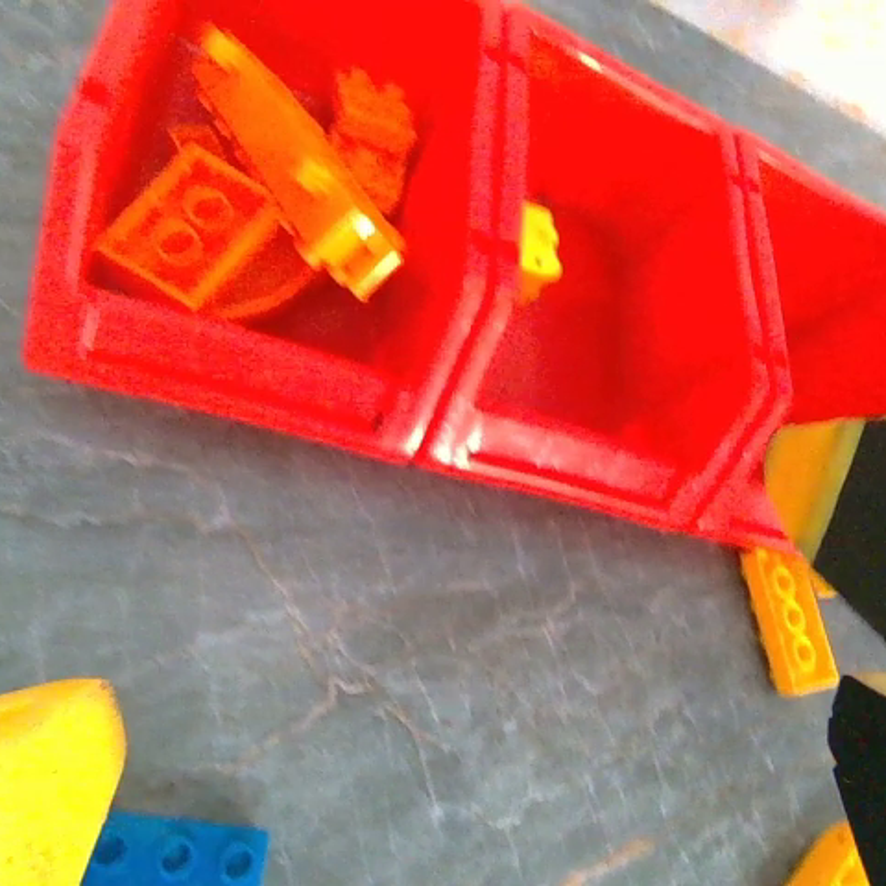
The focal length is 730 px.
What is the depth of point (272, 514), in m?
0.248
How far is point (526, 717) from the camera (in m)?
0.265
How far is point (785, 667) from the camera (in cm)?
31.9
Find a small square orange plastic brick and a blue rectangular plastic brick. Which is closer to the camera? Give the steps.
Small square orange plastic brick: at (185, 239), depth: about 22.2 cm
Blue rectangular plastic brick: at (141, 850), depth: about 18.1 cm
Compare the depths: 18.1 < 22.2
Closer to the camera: blue rectangular plastic brick
